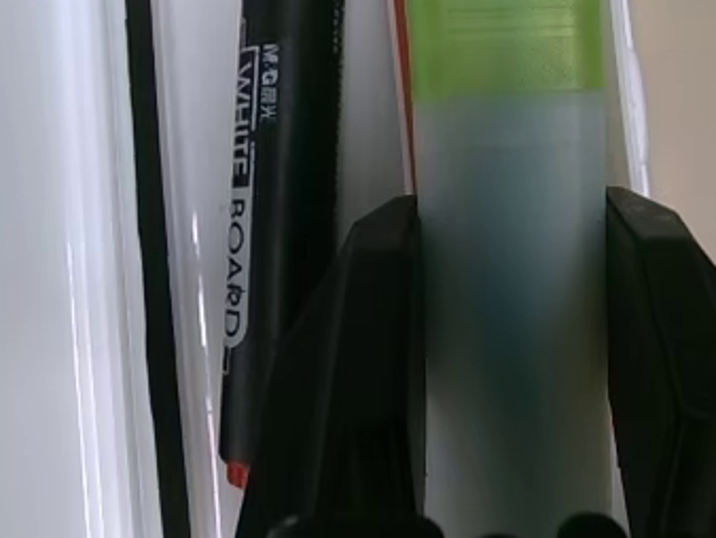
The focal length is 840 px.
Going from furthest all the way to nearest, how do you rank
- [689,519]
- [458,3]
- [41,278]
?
[41,278], [458,3], [689,519]

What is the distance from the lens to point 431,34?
10.2 cm

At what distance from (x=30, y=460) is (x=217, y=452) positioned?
0.092 feet

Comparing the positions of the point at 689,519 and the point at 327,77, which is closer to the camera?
the point at 689,519

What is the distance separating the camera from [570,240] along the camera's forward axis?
102mm

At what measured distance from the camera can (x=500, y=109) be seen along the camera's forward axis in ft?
0.33

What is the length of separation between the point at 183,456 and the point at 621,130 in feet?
0.30

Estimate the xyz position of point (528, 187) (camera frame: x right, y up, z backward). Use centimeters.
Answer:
(2.1, 1.0, -10.0)

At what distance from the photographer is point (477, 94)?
10.0cm

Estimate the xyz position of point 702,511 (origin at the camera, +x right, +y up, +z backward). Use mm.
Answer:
(30, -21, -73)

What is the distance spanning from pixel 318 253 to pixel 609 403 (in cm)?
5.3

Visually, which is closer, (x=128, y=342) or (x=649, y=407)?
(x=649, y=407)

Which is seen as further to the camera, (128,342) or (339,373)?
(128,342)

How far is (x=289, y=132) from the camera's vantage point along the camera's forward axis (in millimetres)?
135

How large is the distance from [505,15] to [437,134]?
0.02m

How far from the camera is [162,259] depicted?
14.7 cm

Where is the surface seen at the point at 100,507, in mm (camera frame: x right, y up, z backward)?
(-40, -38, -142)

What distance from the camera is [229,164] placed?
0.484 feet

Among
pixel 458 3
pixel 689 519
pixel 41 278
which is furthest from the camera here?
pixel 41 278

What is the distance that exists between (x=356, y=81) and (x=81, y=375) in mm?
66

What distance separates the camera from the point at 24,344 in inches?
5.30

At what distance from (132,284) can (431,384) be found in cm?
6.0

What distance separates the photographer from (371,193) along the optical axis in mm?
143
